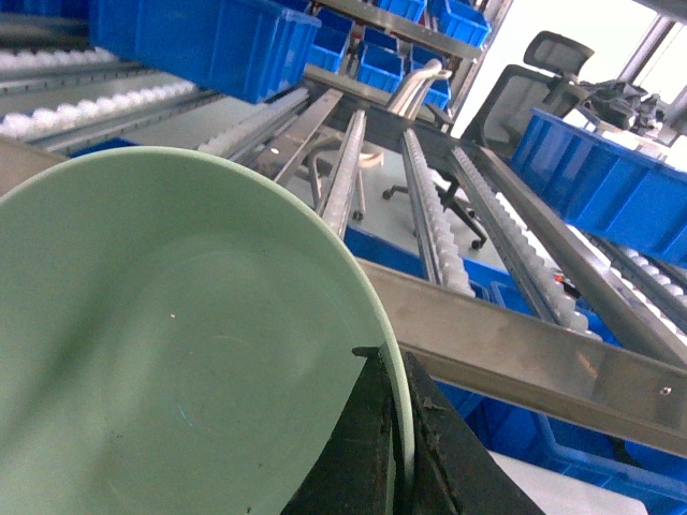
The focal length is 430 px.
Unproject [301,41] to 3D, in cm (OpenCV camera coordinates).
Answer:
(-10.6, -49.3, 93.8)

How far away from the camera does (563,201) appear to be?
90.5 centimetres

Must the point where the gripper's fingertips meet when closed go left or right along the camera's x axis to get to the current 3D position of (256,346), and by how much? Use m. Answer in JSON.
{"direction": "left", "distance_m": 0.036}

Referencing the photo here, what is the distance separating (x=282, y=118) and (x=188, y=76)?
0.626 feet

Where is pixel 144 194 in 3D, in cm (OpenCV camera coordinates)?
(-4.8, -1.7, 10.1)

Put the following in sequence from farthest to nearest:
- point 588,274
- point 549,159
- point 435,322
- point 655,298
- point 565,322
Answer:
point 549,159 > point 655,298 > point 588,274 > point 565,322 > point 435,322

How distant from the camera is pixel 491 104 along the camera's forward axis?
73.44 inches

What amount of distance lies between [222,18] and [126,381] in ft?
2.569

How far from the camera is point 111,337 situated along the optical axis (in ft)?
0.422

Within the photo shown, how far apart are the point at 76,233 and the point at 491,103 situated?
6.595ft

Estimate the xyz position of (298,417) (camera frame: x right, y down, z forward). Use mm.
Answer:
(-14, 43, 120)

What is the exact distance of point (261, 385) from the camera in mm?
125

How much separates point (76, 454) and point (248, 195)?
3.73 inches

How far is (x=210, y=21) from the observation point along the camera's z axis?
0.747m

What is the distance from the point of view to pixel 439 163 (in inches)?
48.93

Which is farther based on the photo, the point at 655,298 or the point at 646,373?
the point at 655,298

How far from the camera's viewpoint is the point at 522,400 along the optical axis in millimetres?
441

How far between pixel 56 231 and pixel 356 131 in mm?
902

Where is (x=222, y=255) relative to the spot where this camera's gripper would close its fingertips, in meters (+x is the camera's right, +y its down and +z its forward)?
(-0.045, -0.026, 0.020)

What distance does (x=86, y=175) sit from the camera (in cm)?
9.2

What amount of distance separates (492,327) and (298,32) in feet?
2.511

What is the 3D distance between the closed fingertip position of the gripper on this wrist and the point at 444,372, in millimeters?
349

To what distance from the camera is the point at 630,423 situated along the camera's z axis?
1.482 ft

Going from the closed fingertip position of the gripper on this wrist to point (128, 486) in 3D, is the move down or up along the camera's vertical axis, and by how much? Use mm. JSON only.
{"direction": "down", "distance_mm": 42}

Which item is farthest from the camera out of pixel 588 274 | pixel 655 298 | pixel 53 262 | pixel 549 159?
pixel 549 159

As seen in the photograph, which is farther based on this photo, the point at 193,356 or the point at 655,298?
the point at 655,298

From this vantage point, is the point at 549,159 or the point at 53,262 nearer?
the point at 53,262
